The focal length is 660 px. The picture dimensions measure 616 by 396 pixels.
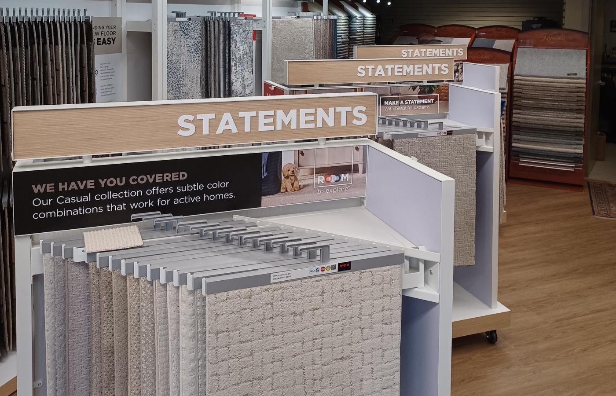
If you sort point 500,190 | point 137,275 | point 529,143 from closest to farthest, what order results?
point 137,275, point 500,190, point 529,143

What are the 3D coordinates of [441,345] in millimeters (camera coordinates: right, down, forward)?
(404, 448, 1996)

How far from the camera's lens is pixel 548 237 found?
17.8ft

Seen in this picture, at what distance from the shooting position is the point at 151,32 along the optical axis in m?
4.61

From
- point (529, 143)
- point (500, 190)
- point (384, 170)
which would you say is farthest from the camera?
point (529, 143)

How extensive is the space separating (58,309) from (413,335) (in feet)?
3.54

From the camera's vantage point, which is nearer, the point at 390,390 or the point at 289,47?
the point at 390,390

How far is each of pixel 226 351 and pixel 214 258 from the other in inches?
10.4

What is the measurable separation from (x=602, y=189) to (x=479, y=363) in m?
4.23

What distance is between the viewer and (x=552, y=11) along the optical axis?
884cm

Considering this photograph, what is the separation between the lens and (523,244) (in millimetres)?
5262

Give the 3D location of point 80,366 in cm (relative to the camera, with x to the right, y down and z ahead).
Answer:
(-65, 48, 188)

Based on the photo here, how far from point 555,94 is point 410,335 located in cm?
535

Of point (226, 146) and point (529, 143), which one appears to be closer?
point (226, 146)

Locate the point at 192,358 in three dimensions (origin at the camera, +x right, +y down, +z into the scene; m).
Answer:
(-0.30, 0.41, 1.70)

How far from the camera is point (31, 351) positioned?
1.90 metres

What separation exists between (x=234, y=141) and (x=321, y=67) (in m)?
1.81

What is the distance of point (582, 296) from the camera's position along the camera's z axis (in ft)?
14.0

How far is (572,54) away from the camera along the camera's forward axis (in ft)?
21.9

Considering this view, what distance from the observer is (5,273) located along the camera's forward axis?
309 centimetres

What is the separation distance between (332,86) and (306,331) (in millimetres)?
2312

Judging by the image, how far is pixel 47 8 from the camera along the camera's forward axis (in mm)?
3352

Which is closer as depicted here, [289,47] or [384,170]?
[384,170]
